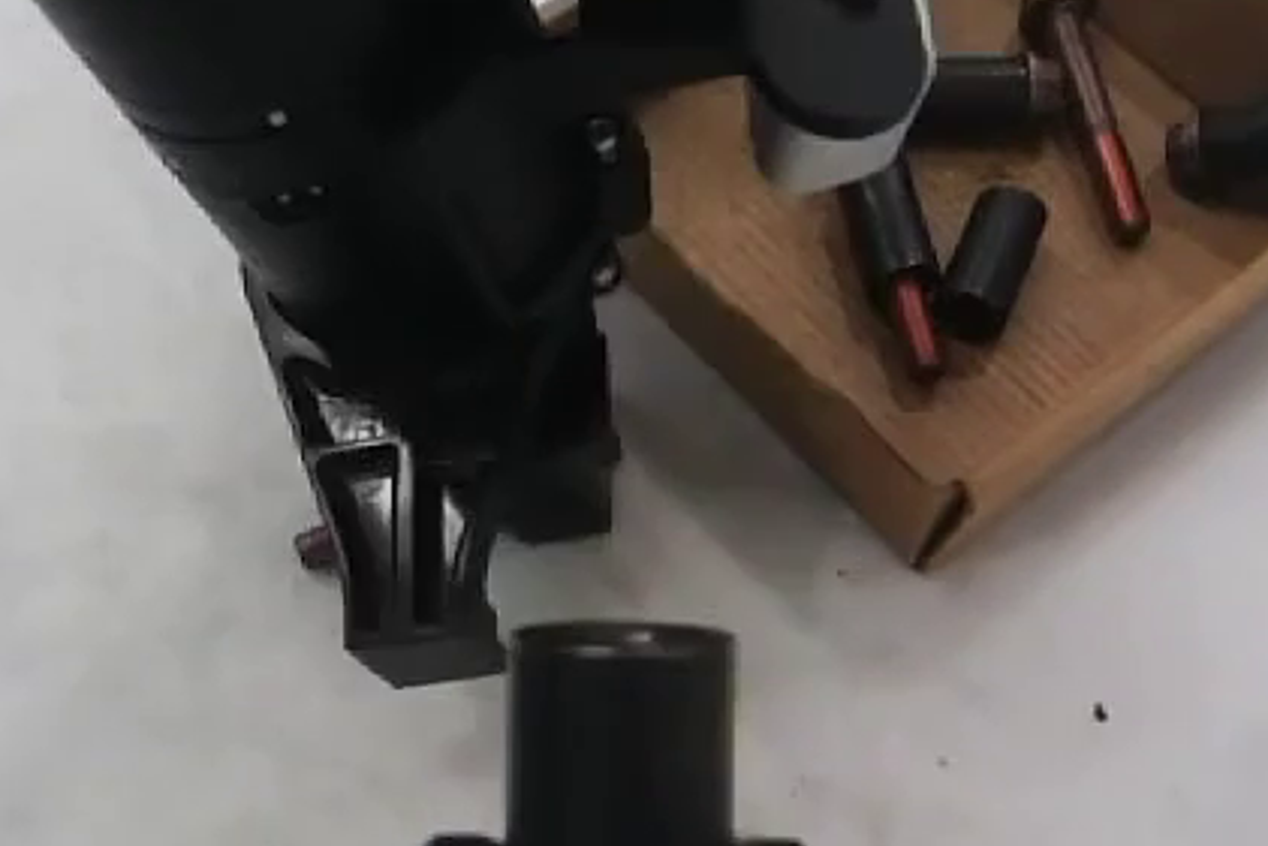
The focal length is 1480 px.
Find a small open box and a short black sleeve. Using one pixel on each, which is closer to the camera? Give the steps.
Small open box: at (938, 513), depth ≈ 29.7 cm
Short black sleeve: at (989, 257), depth ≈ 33.5 cm
Depths: 29.7 < 33.5
Answer: small open box
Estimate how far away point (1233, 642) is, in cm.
31.4
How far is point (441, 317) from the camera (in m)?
0.229
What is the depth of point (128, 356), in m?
0.341
